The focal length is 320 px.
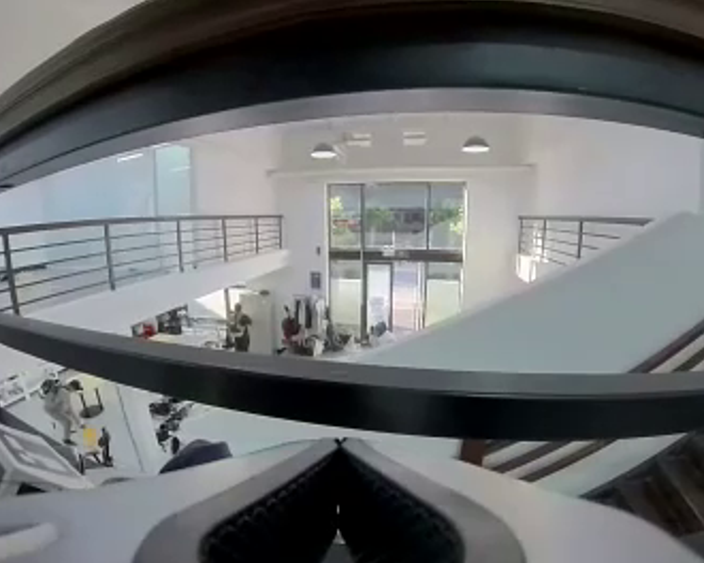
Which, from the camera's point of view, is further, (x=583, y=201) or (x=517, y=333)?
(x=583, y=201)

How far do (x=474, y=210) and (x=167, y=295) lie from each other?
5.759m

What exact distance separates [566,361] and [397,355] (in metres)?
0.824

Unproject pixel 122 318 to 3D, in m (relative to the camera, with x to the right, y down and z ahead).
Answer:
(-2.449, 0.380, 3.033)

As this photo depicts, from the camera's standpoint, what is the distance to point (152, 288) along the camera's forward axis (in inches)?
137.00

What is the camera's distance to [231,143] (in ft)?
17.490

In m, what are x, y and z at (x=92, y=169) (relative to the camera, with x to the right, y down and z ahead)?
(-4.079, -1.822, 4.218)

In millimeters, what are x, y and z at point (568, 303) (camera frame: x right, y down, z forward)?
(986, 94, 1332)

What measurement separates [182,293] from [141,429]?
1783mm

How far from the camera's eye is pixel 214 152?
4.882 m

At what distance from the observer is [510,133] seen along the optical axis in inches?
223.96

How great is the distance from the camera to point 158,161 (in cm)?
445.6

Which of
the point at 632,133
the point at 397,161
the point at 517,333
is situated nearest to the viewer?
the point at 517,333

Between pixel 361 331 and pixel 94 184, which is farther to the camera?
pixel 361 331

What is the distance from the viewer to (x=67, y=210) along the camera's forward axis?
4302mm

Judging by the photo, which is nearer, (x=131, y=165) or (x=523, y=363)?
(x=523, y=363)

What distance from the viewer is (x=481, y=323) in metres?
1.415

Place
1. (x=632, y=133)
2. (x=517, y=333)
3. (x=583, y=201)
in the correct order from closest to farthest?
1. (x=517, y=333)
2. (x=632, y=133)
3. (x=583, y=201)

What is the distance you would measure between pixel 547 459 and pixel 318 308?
6153mm

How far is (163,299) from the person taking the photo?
3655 millimetres

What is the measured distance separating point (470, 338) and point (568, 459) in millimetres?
1002

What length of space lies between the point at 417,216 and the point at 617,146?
13.997ft

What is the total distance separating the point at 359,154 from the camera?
6.330 m
